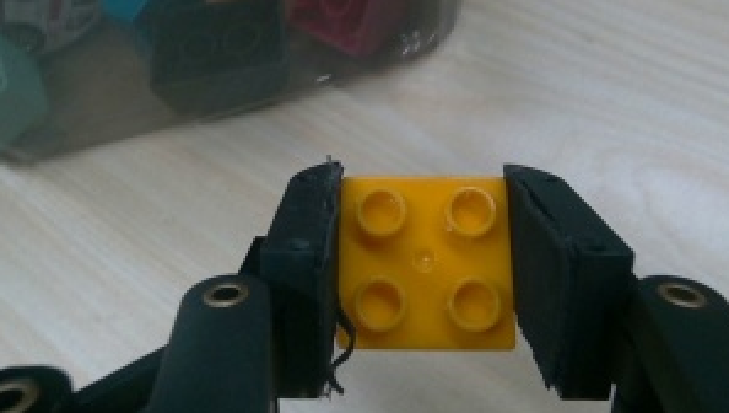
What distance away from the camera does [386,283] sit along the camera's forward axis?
3.69 inches

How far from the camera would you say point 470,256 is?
0.309 ft

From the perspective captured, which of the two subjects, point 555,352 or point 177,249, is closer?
point 555,352

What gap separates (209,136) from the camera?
7.88 inches

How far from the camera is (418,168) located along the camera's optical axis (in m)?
0.18

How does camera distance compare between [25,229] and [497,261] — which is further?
[25,229]

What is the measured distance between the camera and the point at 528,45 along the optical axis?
19.4cm

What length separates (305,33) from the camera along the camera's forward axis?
173 millimetres

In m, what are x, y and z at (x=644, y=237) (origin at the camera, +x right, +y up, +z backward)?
(0.087, -0.009, -0.163)

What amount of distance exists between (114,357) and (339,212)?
12.1 centimetres

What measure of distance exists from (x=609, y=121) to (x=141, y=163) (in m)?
0.17

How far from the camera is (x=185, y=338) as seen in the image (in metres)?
0.06

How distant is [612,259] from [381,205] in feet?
0.13

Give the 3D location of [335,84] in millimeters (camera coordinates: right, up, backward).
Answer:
(-11, 46, -200)

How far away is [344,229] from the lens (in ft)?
0.32

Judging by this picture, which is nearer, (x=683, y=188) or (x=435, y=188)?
(x=435, y=188)

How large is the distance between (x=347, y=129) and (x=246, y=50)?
4.5cm

